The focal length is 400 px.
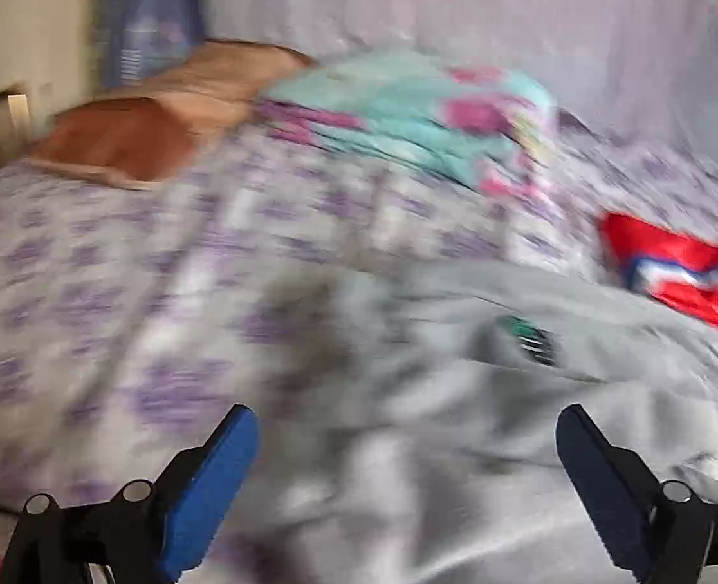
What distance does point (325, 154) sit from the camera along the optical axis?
0.546 metres

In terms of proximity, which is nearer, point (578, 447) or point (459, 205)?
point (578, 447)

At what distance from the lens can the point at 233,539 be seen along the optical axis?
172 mm

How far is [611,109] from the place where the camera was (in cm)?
69.2

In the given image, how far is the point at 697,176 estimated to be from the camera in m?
0.591

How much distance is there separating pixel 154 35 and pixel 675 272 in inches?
56.37

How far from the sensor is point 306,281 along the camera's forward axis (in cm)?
34.4

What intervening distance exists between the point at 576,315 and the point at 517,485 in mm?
243

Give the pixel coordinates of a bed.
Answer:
(55, 281)

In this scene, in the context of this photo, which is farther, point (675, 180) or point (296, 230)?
point (675, 180)

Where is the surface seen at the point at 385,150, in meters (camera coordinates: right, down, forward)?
(0.034, -0.201, 0.541)

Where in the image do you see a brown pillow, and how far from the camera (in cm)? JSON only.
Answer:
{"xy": [119, 145], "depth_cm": 46.9}

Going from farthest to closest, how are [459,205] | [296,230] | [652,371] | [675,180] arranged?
[675,180] → [459,205] → [296,230] → [652,371]

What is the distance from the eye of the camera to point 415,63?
678mm

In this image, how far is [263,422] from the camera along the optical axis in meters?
0.233

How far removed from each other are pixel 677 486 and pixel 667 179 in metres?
0.846

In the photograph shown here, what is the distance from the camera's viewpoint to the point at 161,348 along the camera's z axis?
0.259 metres

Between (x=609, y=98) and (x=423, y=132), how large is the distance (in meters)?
0.535

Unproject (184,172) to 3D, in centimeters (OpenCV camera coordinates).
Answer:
(-23.3, -15.7, 47.3)
